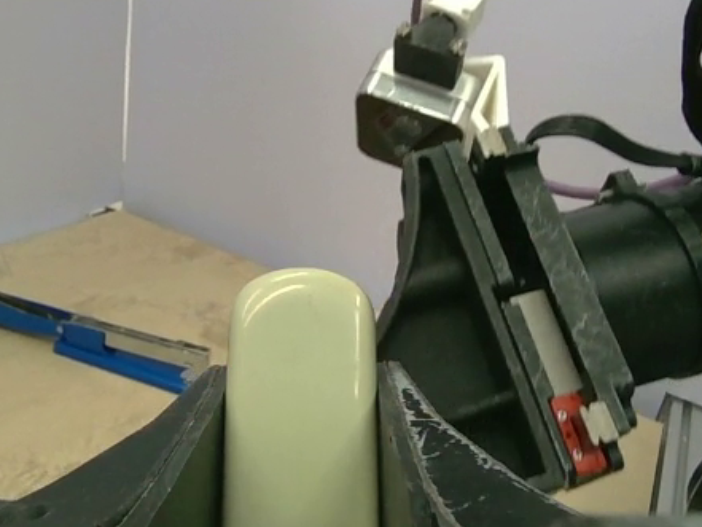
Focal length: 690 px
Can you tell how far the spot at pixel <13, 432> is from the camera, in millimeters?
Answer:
496mm from the camera.
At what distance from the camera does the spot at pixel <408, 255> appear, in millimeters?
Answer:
The spot at pixel <408, 255> sits about 190mm away.
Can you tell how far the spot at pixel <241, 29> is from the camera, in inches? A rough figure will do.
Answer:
Maybe 31in.
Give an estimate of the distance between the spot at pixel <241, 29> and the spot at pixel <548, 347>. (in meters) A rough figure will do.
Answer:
Roughly 0.71m.
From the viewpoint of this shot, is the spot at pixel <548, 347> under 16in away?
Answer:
yes
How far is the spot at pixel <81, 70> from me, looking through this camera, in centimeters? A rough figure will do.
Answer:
It's about 83cm away.
